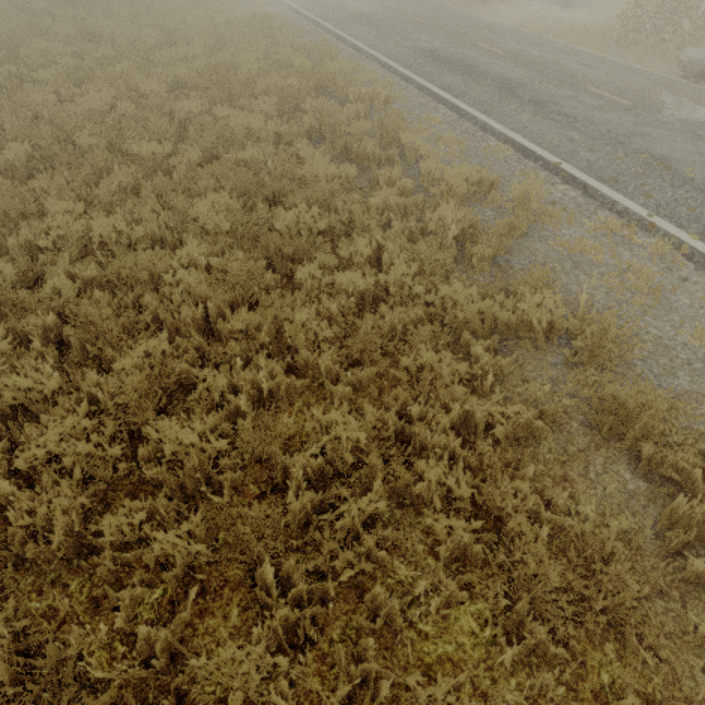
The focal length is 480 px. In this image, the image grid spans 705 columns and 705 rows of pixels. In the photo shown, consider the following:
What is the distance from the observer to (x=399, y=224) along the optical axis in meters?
6.54

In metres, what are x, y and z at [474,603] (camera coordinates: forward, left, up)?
(3.51, -0.84, -1.73)

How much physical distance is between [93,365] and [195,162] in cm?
454

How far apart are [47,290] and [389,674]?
485 cm

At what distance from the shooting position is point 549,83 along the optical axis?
11.5 m

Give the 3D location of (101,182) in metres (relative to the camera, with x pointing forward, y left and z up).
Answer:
(6.82, 3.71, 2.52)

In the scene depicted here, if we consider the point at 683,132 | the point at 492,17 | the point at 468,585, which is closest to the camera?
the point at 468,585

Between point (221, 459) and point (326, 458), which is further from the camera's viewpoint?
point (326, 458)

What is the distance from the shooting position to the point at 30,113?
901 centimetres

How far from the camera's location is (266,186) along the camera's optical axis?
22.2ft

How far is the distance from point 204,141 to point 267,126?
57.2 inches

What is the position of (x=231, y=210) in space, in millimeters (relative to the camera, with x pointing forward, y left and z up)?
(6073, 1577, 1855)

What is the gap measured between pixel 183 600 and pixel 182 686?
520mm

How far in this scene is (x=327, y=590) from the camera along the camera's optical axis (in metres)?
3.44

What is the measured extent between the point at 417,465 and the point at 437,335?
1.67 metres

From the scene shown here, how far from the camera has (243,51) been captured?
490 inches

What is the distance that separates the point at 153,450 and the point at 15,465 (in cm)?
99

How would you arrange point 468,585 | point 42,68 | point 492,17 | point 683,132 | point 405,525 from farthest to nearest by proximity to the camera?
point 492,17 → point 42,68 → point 683,132 → point 405,525 → point 468,585

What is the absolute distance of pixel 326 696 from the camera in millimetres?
3098

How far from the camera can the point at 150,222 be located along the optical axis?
6121mm

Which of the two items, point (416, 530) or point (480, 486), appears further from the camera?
point (480, 486)

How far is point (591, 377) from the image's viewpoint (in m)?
4.66

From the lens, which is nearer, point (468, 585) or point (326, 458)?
point (468, 585)
